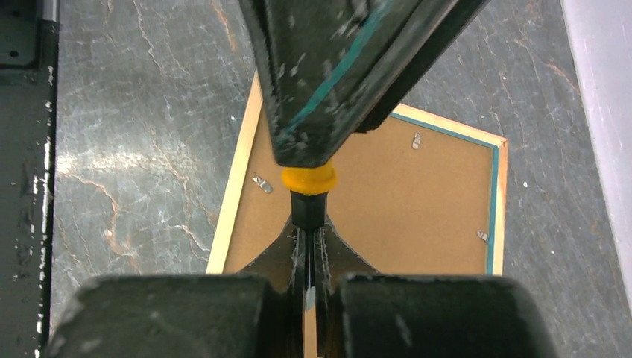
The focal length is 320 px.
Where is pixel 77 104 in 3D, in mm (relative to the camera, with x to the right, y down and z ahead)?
(-226, -72, 305)

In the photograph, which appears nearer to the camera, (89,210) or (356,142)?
(89,210)

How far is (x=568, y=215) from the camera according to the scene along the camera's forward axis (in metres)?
0.458

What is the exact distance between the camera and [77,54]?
313 mm

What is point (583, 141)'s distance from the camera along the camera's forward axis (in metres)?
0.493

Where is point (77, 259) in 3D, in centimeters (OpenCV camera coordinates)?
(-21.0, 7.1, 28.4)

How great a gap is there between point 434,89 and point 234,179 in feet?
0.948

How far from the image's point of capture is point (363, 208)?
14.10 inches

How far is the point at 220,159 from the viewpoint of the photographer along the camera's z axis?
1.095 feet

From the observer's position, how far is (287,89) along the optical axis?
0.224 ft

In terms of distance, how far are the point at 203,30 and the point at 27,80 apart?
17.0 cm

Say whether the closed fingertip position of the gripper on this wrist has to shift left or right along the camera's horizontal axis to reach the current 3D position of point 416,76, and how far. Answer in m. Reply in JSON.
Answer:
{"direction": "right", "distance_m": 0.038}

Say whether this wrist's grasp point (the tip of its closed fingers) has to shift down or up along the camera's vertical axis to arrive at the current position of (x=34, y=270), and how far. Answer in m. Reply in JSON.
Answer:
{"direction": "down", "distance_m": 0.060}

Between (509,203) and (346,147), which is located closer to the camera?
(346,147)

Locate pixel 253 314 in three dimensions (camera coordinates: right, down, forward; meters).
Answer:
(-0.006, 0.014, 0.033)

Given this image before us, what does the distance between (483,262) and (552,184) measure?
0.583 ft

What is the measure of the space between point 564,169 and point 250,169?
456 millimetres

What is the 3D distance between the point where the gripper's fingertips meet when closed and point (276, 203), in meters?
0.187

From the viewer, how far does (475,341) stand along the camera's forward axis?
0.100 ft

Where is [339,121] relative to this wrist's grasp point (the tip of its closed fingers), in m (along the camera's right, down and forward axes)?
(0.007, -0.029, -0.079)

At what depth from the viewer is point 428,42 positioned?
10.6cm

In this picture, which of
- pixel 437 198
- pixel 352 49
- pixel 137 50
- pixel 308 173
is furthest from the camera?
pixel 437 198

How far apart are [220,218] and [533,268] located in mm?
406

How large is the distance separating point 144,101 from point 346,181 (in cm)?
22.5

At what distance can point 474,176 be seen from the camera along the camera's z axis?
410mm

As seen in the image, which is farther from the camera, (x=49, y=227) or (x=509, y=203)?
(x=509, y=203)

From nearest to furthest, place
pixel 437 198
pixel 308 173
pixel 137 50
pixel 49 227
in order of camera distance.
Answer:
1. pixel 308 173
2. pixel 49 227
3. pixel 137 50
4. pixel 437 198
